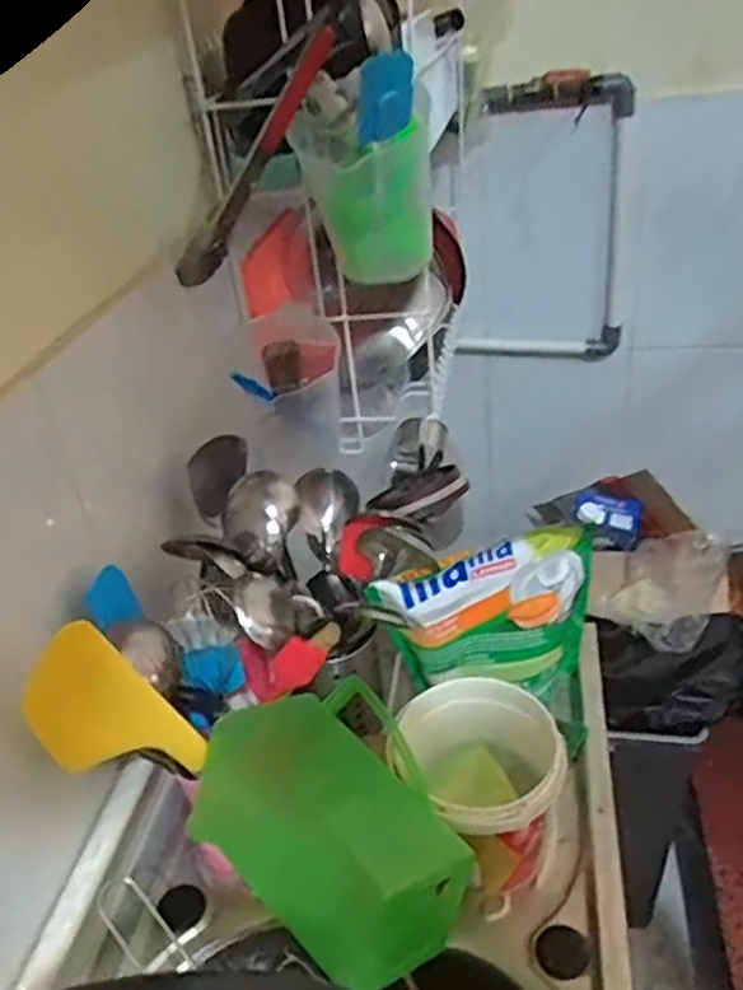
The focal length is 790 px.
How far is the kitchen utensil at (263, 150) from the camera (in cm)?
67.8
